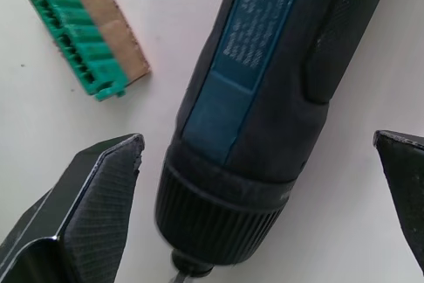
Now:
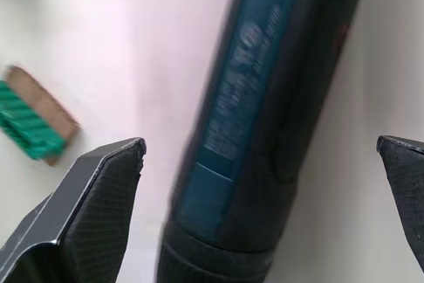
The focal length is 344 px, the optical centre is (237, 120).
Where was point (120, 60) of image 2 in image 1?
hidden
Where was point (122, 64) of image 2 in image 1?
hidden
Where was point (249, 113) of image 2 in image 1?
moved
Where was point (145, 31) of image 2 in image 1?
hidden
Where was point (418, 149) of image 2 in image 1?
on the gripper
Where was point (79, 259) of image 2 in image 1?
on the gripper
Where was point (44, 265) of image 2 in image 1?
on the gripper
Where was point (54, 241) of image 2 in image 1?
on the gripper
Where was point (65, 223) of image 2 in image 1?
on the gripper
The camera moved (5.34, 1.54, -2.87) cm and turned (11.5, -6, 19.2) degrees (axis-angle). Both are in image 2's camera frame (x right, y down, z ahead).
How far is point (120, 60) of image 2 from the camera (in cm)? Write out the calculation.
Match in image 1: hidden, so can't triangulate
Depth by eye ≈ 13.2 cm
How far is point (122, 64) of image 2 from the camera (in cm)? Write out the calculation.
Match in image 1: hidden, so can't triangulate
Depth by eye ≈ 13.2 cm
